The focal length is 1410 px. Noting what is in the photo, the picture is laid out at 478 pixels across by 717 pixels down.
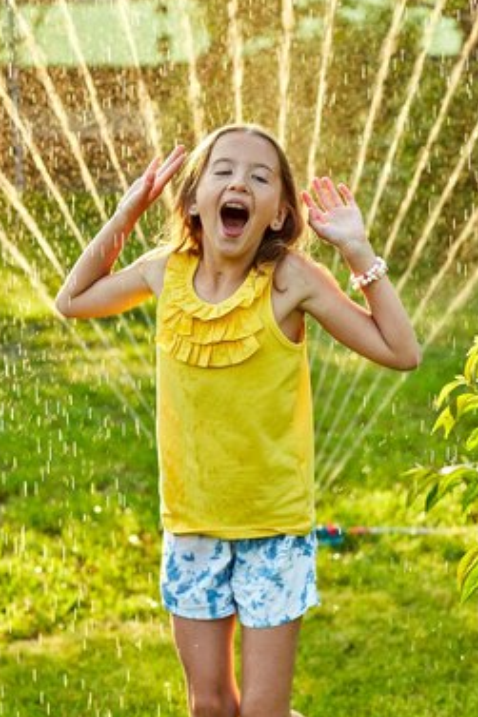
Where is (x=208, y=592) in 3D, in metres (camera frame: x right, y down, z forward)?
(-0.06, 0.47, 2.86)

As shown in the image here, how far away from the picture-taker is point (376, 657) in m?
4.31

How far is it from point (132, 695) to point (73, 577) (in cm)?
87

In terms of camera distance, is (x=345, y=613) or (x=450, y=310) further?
(x=450, y=310)

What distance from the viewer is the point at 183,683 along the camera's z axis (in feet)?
13.6

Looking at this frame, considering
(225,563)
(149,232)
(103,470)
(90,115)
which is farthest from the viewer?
(90,115)

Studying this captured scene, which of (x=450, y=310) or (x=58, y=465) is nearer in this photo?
(x=58, y=465)

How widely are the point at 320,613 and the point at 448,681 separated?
2.05 feet

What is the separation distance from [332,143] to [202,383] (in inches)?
285

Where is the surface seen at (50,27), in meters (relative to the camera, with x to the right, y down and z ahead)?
(-1.76, -3.09, 13.18)

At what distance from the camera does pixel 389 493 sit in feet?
18.5

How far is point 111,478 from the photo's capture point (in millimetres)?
5862

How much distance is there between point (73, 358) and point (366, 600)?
3.30 meters

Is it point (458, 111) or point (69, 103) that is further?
point (69, 103)

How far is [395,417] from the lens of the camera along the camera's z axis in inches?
263

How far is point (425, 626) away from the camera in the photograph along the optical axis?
4.51 m

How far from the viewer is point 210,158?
2907mm

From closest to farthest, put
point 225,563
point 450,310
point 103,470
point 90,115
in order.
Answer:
point 225,563 → point 103,470 → point 450,310 → point 90,115

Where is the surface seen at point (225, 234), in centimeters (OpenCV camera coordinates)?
(-3, -25, 283)

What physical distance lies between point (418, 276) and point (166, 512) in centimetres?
698

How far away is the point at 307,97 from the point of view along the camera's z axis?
10.2 metres

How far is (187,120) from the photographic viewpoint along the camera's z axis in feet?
34.8

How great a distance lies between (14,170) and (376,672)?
935cm
